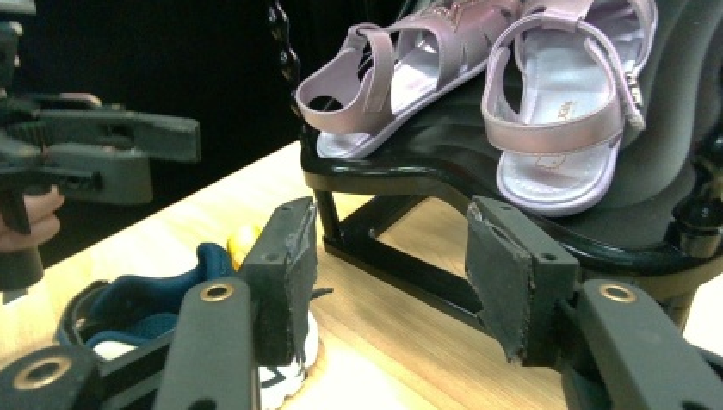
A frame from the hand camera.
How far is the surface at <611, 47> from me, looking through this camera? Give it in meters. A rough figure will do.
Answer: 0.16
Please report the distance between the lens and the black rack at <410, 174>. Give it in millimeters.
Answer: 241
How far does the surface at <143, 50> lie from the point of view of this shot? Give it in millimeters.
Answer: 987
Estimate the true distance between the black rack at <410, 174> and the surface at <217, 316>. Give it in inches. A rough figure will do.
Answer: 8
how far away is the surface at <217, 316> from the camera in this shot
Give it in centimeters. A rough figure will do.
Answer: 6
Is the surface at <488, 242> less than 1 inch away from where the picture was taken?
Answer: no
